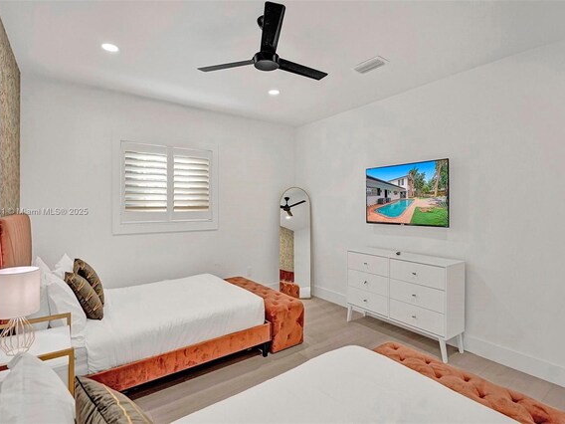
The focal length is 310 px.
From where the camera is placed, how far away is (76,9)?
2.12m

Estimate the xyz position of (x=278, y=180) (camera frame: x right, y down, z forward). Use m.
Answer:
(-0.08, -0.51, 5.10)

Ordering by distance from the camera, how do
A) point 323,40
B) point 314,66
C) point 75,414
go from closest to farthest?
1. point 75,414
2. point 323,40
3. point 314,66

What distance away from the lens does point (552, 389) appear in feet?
8.24

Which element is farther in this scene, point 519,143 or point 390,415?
point 519,143

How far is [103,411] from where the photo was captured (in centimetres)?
108

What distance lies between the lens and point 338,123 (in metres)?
4.52

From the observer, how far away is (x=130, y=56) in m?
2.76

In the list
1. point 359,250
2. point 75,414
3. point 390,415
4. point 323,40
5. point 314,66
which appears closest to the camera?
point 75,414

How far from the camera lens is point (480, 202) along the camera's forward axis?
304 centimetres

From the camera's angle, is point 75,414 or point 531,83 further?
point 531,83

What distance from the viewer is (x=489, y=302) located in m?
2.99

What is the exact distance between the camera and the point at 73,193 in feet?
11.2

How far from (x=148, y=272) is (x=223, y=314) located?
1.58 meters

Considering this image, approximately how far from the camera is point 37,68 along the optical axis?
2.99 m

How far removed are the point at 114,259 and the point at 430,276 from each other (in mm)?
3423

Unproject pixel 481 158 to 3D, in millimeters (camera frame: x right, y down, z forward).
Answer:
(1901, -508, 3032)

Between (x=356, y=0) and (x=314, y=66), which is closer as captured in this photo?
(x=356, y=0)

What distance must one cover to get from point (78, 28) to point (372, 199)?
3.38 m

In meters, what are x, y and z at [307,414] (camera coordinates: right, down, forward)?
(0.10, 0.80, 1.25)

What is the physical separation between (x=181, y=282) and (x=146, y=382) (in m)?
1.28

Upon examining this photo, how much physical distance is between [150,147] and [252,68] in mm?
1702

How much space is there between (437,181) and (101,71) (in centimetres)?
356
